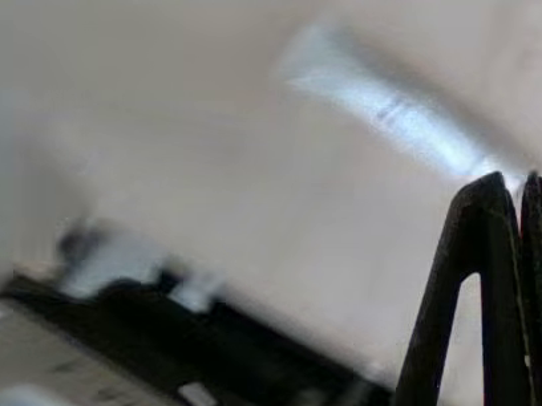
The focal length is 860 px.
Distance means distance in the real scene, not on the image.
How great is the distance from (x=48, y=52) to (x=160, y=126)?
44mm

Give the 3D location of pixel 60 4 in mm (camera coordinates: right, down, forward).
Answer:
(-62, -61, 281)

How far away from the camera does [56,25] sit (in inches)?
11.15

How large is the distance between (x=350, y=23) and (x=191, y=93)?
55 millimetres

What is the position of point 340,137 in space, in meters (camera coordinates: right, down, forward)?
(0.021, -0.019, 0.246)

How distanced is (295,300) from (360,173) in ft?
0.154

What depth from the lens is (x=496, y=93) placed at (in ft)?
0.731

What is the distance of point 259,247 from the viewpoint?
0.876 feet

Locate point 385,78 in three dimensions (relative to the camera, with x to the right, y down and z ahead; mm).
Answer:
(32, -35, 237)

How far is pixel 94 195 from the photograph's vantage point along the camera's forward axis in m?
0.292

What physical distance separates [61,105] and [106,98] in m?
0.017

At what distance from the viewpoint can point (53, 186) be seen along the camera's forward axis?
0.299 metres

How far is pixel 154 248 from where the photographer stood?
11.31 inches

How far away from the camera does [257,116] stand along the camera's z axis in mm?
258

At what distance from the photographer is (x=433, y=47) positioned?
0.229 meters

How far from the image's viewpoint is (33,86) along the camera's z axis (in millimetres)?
293
